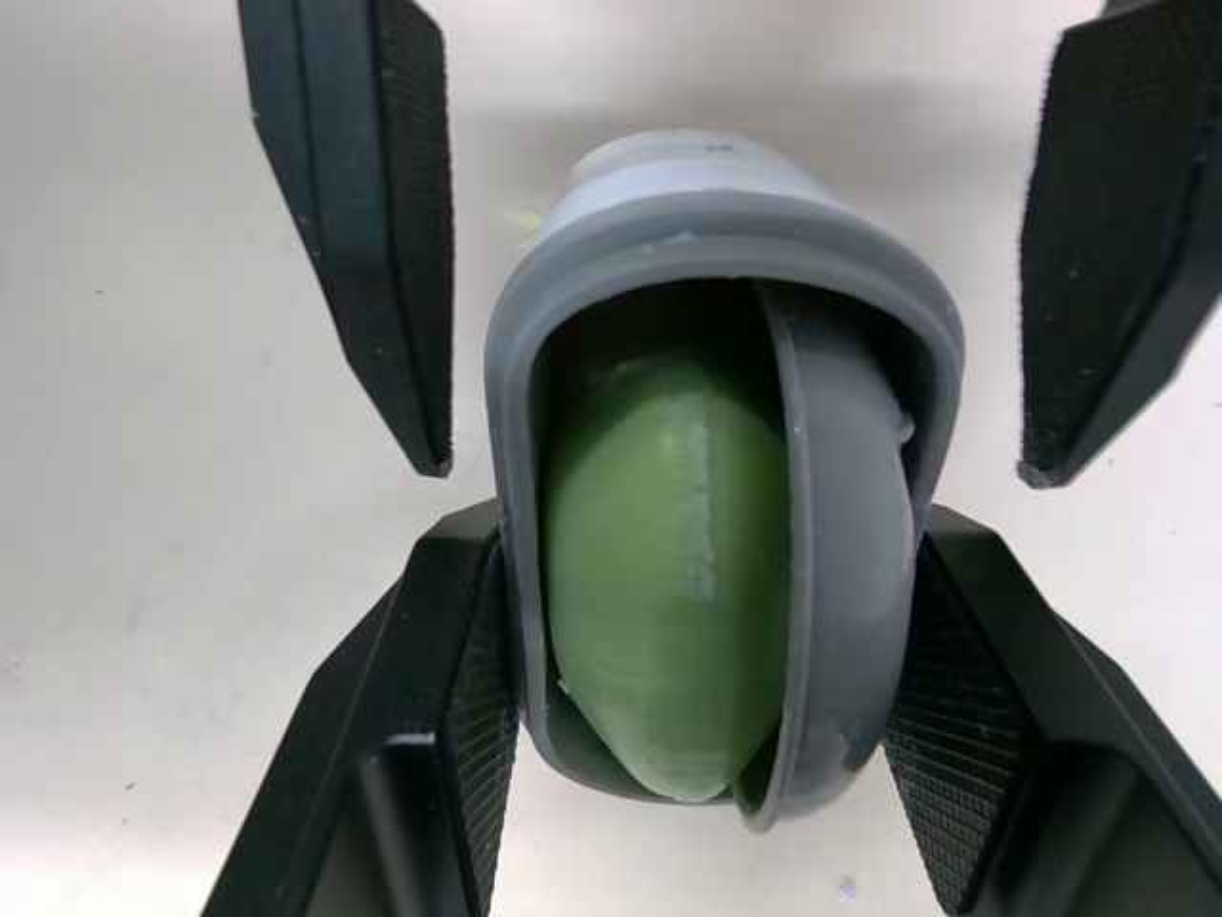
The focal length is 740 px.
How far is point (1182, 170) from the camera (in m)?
0.066
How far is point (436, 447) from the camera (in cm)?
7.0
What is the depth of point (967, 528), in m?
0.074
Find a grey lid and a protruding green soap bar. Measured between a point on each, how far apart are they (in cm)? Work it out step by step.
Grey lid: at (841, 535), depth ≈ 5.7 cm
Protruding green soap bar: at (671, 572), depth ≈ 5.9 cm
Gap in the image plane ≈ 1.3 cm
Depth gap = 5.9 − 5.7 = 0.2 cm
Straight-line distance = √(gap in the image plane² + depth gap²) = √(1.3² + 0.2²) = 1.3 cm
